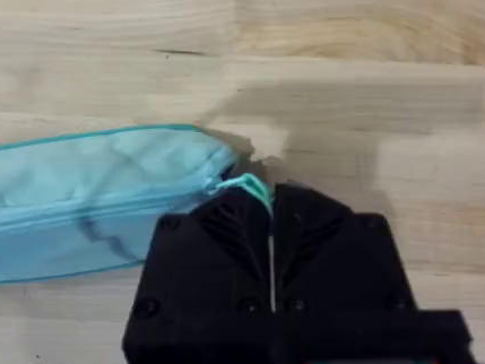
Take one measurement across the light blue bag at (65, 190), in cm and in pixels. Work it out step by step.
Actual size ≈ 8.3 cm
Opposite edges: (58, 136), (76, 273)
Size in pixels = sqrt((76 - 58)^2 + (273 - 136)^2) = 138 px
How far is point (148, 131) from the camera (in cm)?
25.2
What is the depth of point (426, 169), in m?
0.271
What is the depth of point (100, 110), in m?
0.270
